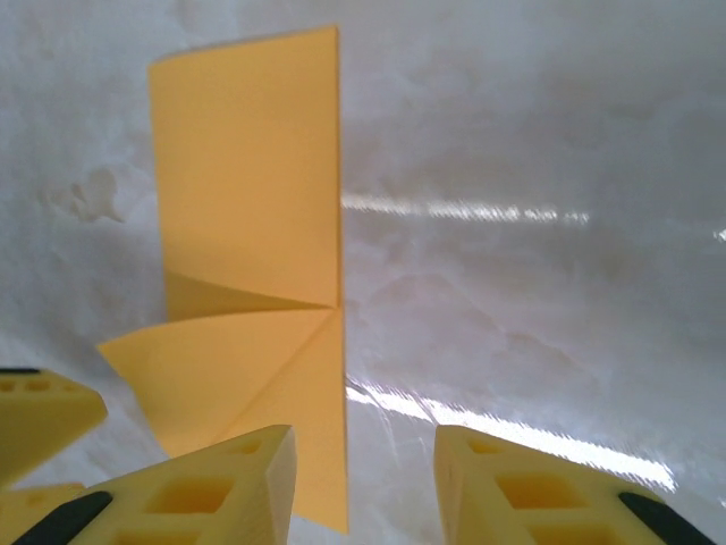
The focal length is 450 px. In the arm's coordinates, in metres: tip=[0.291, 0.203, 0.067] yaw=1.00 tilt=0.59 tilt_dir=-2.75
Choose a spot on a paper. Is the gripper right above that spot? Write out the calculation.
Paper: pixel (245, 358)
Where the gripper would land: (452, 366)
Gap right in the picture: about -0.091 m
Gap up in the picture: about -0.011 m
Picture right, in the arm's axes = (cos(yaw), sin(yaw)) = (cos(1.00), sin(1.00)) = (0.540, 0.841)
Picture up, in the arm's axes = (-sin(yaw), cos(yaw)) = (-0.841, 0.540)
Move = gap right * picture right + gap up * picture up = -0.091 * (0.540, 0.841) + (-0.011) * (-0.841, 0.540) = (-0.040, -0.082) m
Target = tip + move = (0.291, 0.203) + (-0.040, -0.082) = (0.251, 0.121) m
Distance to move = sqrt((-0.040)^2 + (-0.082)^2) = 0.091 m
Lined up (within 0.02 m)? 0.091 >= 0.02, so no
